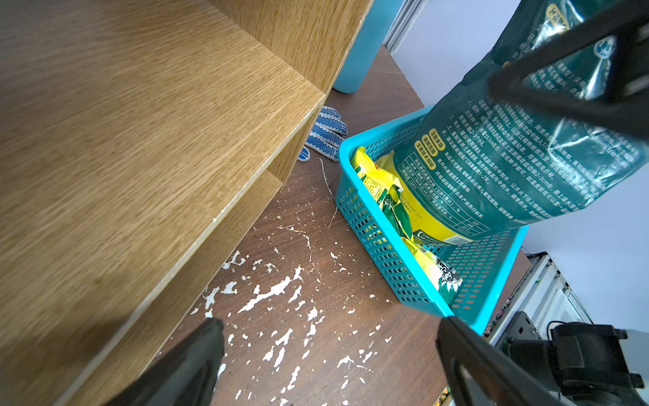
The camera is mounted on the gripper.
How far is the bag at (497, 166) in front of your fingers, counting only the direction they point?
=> Roughly 185 millimeters ahead of the tips.
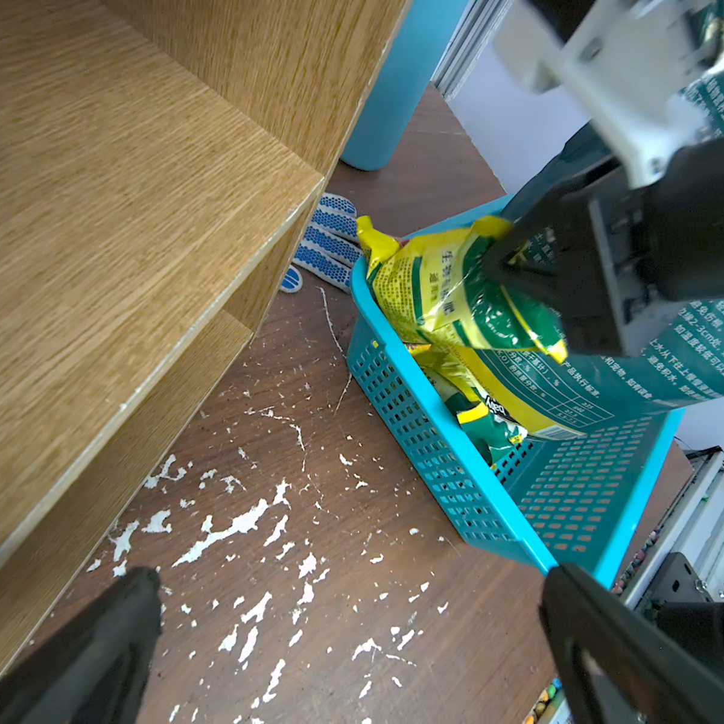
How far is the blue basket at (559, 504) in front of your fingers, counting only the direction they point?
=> Roughly 194 millimeters ahead of the tips.
